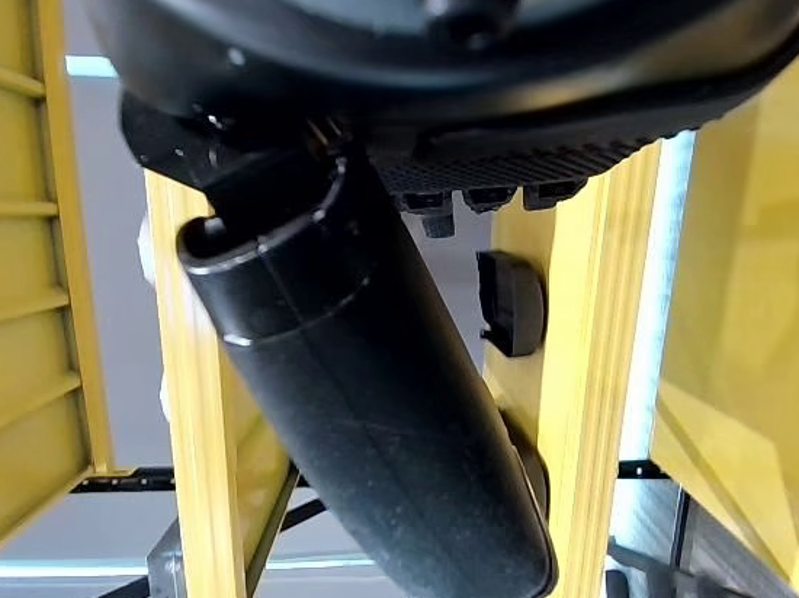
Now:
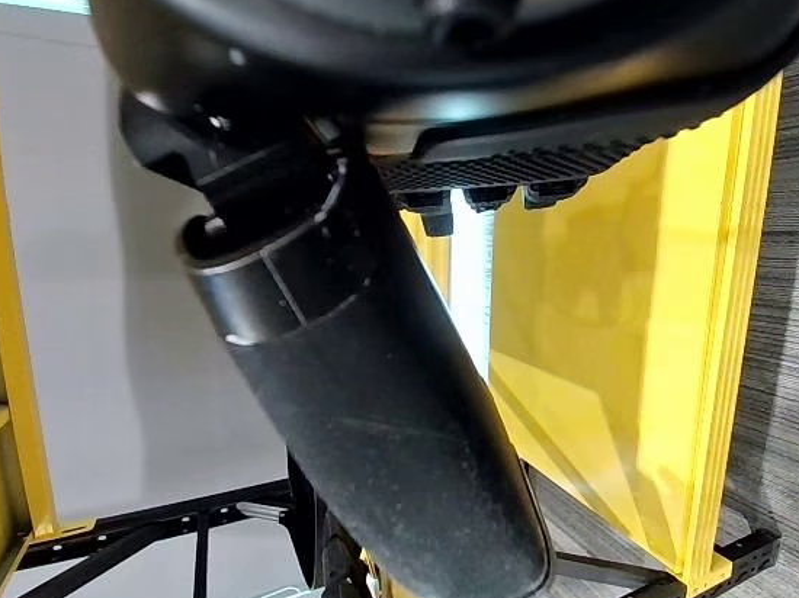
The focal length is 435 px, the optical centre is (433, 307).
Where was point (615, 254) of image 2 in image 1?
out of view
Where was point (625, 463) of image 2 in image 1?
[794, 512]
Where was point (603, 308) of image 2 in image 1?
[789, 361]
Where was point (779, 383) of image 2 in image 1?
out of view
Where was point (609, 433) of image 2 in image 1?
[781, 482]
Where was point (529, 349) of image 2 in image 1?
[702, 385]
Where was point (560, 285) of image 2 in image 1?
[742, 330]
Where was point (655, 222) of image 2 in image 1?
out of view
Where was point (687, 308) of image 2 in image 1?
out of view
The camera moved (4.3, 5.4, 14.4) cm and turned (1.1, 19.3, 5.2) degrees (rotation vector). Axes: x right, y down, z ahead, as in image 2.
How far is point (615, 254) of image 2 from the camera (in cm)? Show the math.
In image 1: out of view, so can't triangulate
Depth by eye ≈ 57.4 cm
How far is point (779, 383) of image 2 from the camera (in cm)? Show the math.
In image 1: out of view, so can't triangulate
Depth by eye ≈ 59.0 cm
